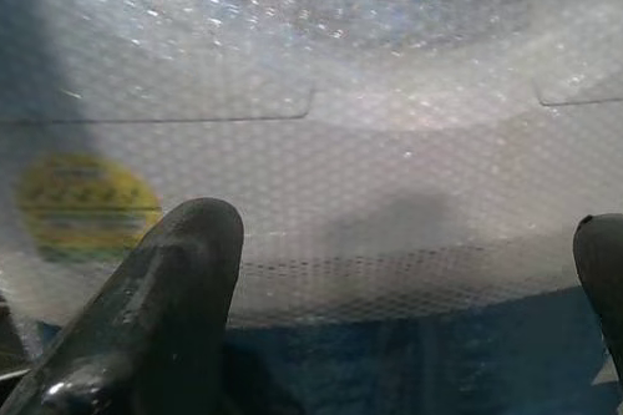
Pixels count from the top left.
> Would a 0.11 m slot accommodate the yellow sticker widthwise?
Yes.
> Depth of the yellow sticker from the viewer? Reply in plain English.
Around 0.299 m.
